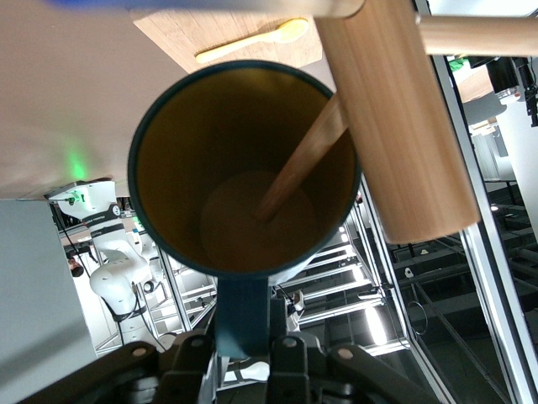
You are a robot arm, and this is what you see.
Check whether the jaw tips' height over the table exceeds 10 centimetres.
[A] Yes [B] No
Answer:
A
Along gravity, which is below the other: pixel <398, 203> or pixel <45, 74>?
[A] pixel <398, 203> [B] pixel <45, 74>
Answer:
B
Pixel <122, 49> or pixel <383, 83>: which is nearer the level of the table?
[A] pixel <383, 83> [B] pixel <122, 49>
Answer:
B
